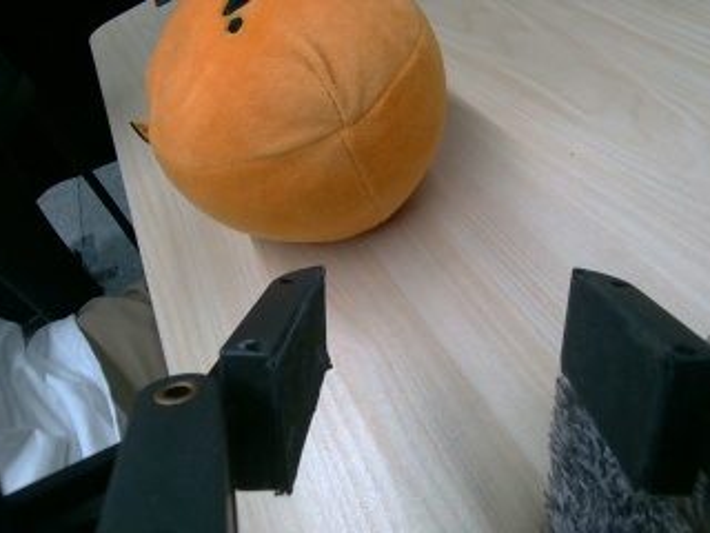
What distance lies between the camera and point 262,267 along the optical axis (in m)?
0.238

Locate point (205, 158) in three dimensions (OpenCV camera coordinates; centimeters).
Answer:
(-5.2, -3.7, 17.3)

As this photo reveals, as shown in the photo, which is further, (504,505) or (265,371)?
(504,505)

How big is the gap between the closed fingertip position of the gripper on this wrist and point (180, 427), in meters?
0.065

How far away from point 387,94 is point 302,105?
29 mm

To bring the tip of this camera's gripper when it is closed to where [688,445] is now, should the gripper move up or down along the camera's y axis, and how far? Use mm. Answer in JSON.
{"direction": "down", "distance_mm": 20}

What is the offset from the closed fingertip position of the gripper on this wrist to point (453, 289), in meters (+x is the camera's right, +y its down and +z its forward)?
(0.021, 0.003, 0.083)

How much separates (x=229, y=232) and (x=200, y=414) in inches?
8.14

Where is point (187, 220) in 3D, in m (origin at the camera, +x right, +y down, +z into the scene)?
(-0.093, -0.026, 0.280)

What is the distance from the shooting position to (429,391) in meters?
0.173

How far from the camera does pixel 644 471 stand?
69 mm

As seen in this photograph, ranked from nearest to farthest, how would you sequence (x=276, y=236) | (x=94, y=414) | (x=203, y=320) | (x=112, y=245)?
(x=276, y=236) < (x=203, y=320) < (x=94, y=414) < (x=112, y=245)

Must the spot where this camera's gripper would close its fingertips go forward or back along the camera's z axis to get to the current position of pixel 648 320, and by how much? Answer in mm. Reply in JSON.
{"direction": "back", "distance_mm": 38}

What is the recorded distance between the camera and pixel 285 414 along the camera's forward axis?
0.075 m

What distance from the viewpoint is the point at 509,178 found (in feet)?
0.710

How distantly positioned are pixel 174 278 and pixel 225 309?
0.138 ft

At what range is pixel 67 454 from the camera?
293 millimetres

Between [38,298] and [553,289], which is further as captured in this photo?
[38,298]

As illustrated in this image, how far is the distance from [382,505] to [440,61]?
0.530 feet

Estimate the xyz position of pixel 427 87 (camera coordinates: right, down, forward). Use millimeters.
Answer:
(27, -65, 175)

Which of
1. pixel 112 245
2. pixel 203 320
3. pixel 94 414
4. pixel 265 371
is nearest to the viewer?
pixel 265 371

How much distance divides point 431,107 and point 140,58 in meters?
0.354

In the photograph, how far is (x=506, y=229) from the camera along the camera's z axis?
0.660 feet

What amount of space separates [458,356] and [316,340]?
0.313 ft

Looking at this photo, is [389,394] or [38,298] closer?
[389,394]

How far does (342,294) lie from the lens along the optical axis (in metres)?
0.212

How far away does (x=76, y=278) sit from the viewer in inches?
20.72
